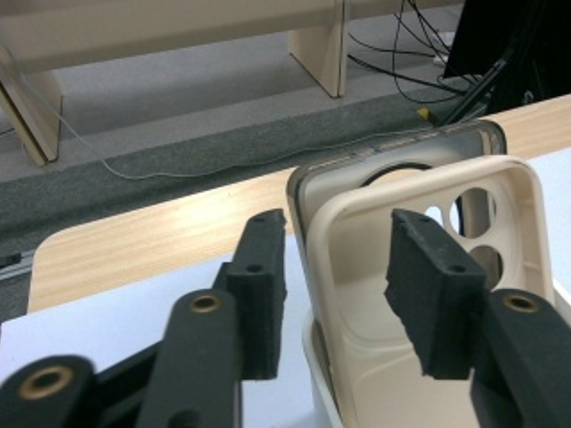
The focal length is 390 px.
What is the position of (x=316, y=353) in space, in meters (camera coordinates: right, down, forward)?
(0.011, 0.047, 0.128)

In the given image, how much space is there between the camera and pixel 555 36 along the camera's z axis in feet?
3.77

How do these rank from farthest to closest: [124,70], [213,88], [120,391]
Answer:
[124,70] > [213,88] > [120,391]

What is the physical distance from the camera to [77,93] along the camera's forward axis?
192.9 centimetres

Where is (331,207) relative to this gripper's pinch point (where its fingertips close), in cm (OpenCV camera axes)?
(-0.2, -0.9, 0.2)

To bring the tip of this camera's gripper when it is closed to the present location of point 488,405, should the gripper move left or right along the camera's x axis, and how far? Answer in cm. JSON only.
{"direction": "right", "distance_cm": 1.9}

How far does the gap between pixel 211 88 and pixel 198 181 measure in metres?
0.66

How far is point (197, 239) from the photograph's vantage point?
333mm

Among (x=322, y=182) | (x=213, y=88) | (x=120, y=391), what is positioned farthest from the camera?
(x=213, y=88)

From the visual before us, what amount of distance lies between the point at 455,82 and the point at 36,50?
1.57 metres

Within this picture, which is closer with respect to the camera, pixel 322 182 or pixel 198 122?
pixel 322 182

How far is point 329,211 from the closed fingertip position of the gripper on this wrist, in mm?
9

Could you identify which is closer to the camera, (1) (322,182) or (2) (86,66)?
(1) (322,182)

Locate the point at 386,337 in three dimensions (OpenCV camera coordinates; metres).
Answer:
(0.033, 0.040, 0.124)

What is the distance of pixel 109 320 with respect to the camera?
25.6 centimetres

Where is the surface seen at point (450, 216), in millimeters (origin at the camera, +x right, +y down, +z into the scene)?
(57, 1, 131)

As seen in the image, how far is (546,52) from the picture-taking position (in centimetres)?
119.3

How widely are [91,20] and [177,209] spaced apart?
1.24 metres

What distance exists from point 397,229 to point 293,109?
166.0cm

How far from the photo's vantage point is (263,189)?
0.37m

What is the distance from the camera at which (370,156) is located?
0.13 metres

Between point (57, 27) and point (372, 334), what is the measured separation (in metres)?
1.52

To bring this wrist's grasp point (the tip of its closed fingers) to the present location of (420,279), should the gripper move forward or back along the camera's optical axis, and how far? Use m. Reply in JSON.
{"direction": "back", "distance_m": 0.032}

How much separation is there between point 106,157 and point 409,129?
1201 mm

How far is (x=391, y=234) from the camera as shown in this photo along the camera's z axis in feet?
0.34

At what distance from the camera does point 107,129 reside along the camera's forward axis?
1.69 metres

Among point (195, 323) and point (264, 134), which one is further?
point (264, 134)
